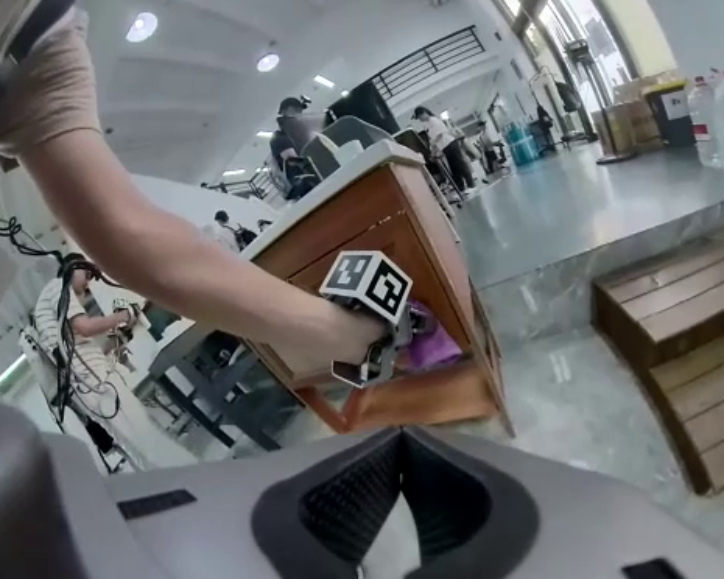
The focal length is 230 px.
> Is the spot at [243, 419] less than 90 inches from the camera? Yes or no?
Yes
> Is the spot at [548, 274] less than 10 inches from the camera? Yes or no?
No
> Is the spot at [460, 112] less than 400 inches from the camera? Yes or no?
Yes
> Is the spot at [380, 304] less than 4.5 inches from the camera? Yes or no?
No
